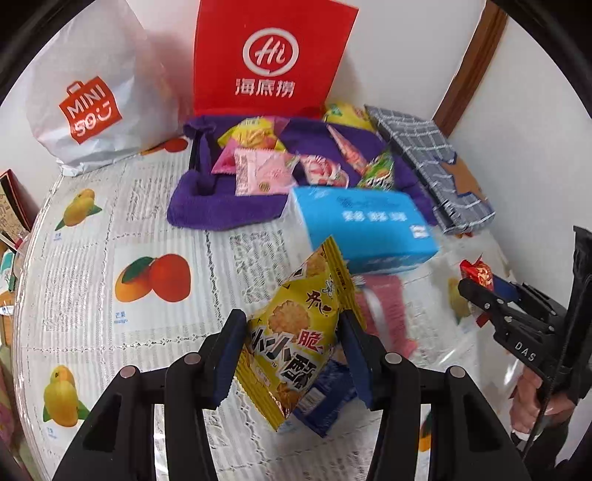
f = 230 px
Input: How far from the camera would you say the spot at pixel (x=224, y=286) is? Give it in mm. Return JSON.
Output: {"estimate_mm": 204}
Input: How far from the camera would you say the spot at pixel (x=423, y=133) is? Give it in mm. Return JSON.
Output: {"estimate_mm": 434}
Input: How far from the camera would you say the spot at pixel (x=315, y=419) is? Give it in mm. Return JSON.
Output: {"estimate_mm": 140}
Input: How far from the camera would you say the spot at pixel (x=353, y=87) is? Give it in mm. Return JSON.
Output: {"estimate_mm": 412}
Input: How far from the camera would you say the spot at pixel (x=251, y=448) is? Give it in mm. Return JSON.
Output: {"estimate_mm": 129}
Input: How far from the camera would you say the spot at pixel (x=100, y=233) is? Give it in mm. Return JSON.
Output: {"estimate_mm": 197}
